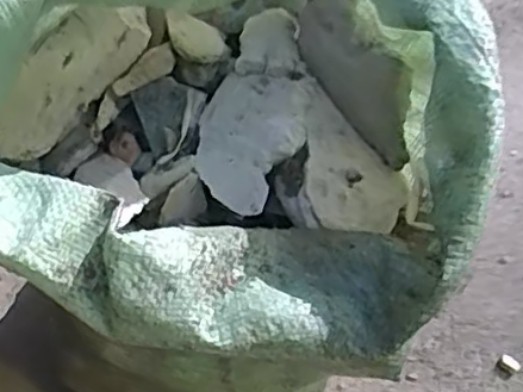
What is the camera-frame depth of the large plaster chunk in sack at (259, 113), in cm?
37.6
